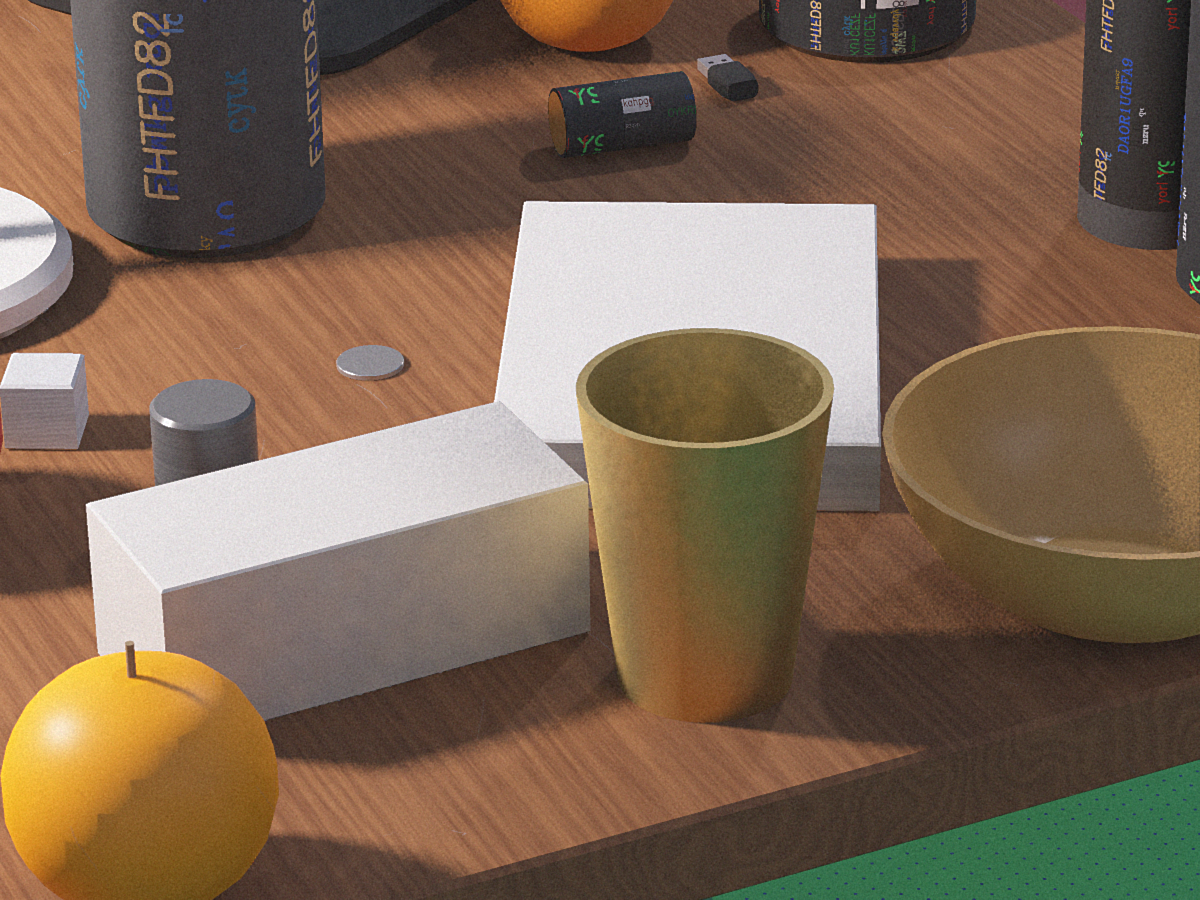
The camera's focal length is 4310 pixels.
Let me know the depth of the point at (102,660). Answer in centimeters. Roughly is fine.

Roughly 115 cm.

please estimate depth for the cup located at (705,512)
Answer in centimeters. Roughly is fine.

Roughly 120 cm.

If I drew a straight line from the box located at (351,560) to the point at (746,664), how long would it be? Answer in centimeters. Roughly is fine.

Roughly 12 cm.

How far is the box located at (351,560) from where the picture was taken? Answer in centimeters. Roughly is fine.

Roughly 124 cm.

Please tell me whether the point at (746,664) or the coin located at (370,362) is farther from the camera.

The coin located at (370,362).

